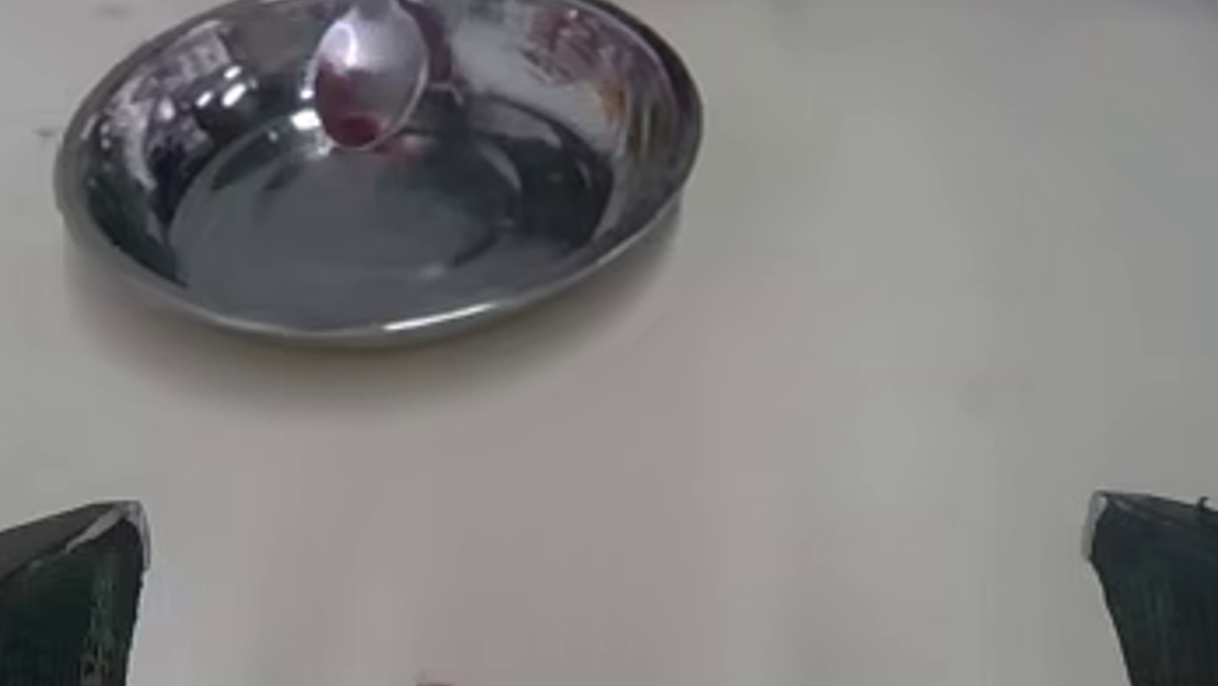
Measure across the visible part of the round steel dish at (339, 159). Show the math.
True size ≈ 13.6 cm
Edges: (61, 159), (694, 159)
Size in the image = 694 - 61 = 633 px
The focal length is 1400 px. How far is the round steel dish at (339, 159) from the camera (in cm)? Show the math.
Depth = focal length · true size / size in the image = 1400 · 13.6 / 633 = 30.1 cm
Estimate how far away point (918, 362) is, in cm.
26.9
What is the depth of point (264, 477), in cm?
25.9
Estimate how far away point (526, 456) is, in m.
0.258
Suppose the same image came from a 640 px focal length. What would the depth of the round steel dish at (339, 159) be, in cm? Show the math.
Depth = focal length · true size / size in the image = 640 · 13.6 / 633 = 13.8 cm
